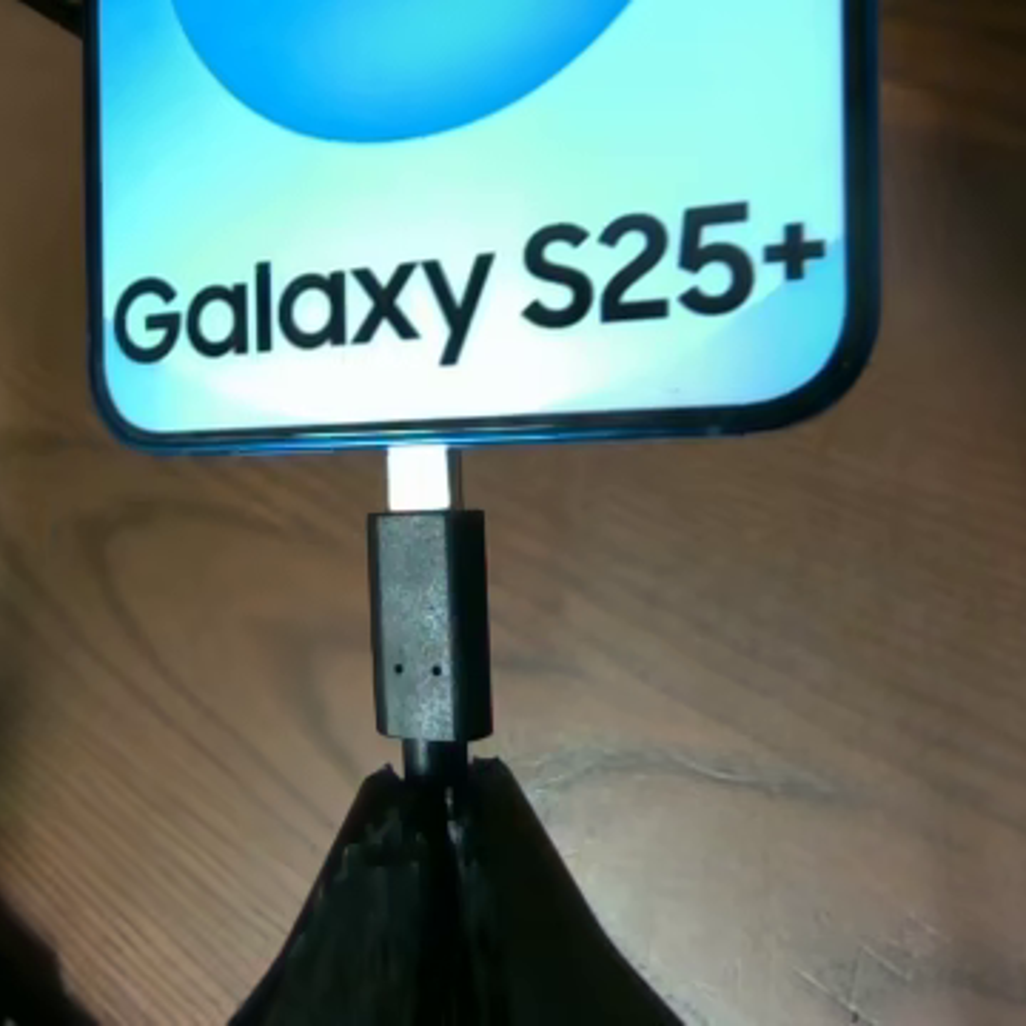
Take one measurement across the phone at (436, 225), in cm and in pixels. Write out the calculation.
True size ≈ 6.9 cm
Edge pixels: (89, 225), (876, 225)
Size in the image = 876 - 89 = 787 px
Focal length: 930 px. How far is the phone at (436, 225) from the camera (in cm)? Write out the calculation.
Distance = focal length × true size / size in the image = 930 × 6.9 / 787 = 8.2 cm
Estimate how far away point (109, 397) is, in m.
0.09
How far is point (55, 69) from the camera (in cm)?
43.7
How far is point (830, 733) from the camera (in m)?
0.24
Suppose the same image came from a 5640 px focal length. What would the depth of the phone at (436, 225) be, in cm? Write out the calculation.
Distance = focal length × true size / size in the image = 5640 × 6.9 / 787 = 49.4 cm
